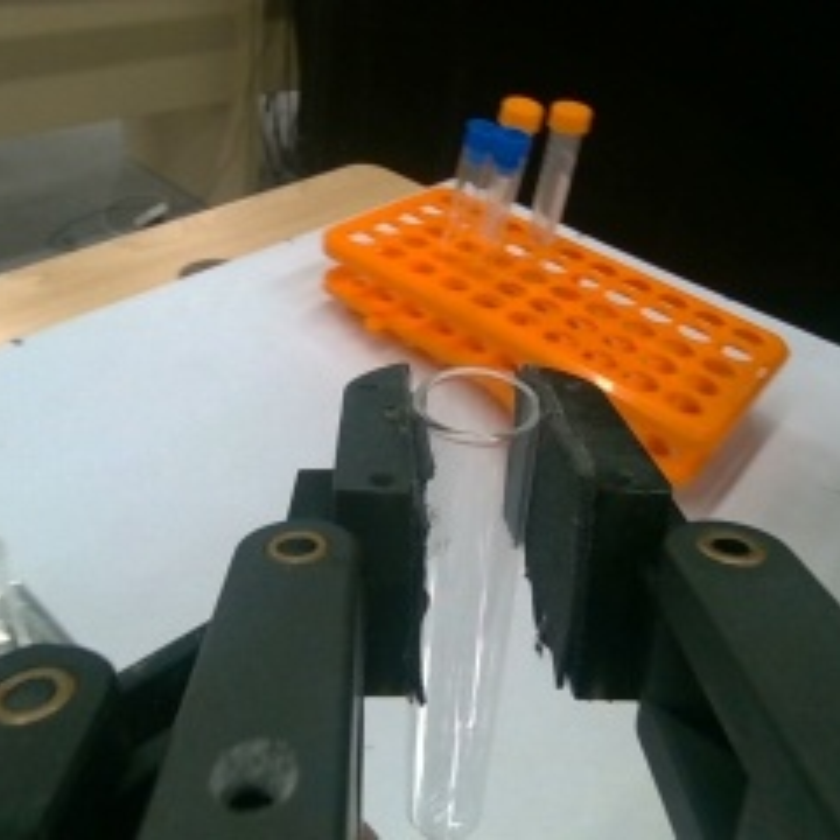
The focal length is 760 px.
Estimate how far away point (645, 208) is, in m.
1.163
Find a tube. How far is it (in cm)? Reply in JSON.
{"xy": [453, 775], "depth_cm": 11.7}
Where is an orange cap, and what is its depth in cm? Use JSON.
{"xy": [572, 113], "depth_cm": 41.0}
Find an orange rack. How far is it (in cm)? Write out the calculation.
Pixel: (516, 306)
Endpoints: (352, 220), (737, 415)
Size in pixels = sqrt((737 - 352)**2 + (415 - 220)**2) = 432 px
Physical size ~ 24.0 cm
Depth = focal length * physical size / size in pixels = 760 * 24.0 / 432 = 42.2 cm
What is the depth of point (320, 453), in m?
0.366
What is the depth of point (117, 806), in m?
0.060
